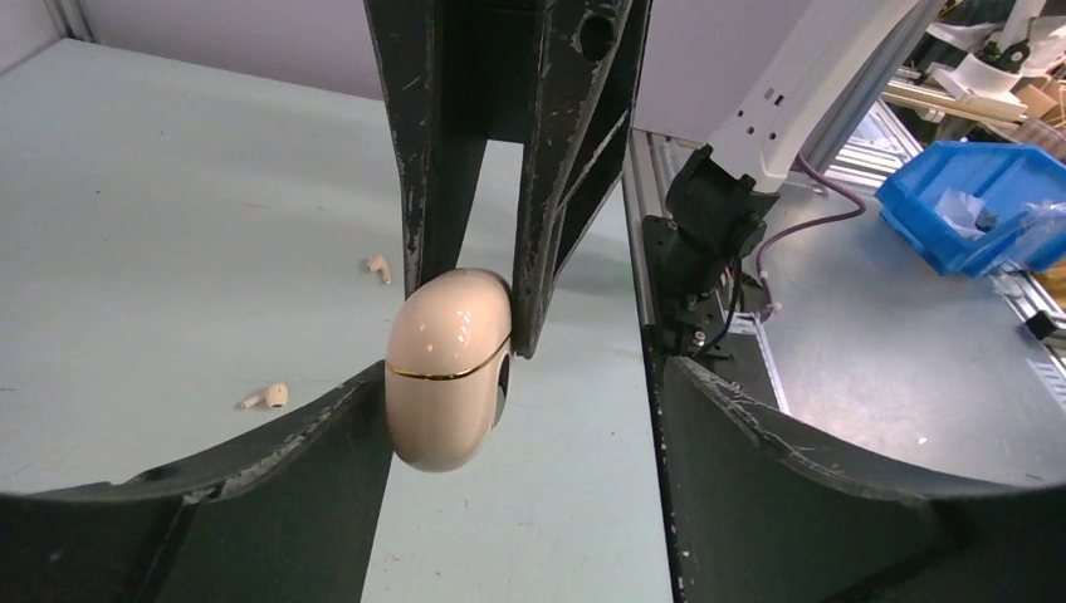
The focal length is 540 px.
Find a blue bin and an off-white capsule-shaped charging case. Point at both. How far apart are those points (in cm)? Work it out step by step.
Blue bin: pixel (1008, 175), depth ~ 78.0 cm
Off-white capsule-shaped charging case: pixel (449, 338), depth ~ 11.2 cm
Gap across the image ~ 73.1 cm
Depth gap = 78.0 - 11.2 = 66.8 cm
Straight-line distance = sqrt(gap across the image**2 + depth gap**2) = sqrt(73.1**2 + 66.8**2) = 99.0 cm
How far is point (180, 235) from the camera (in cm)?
48.4
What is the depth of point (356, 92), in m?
0.74
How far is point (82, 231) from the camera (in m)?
0.47
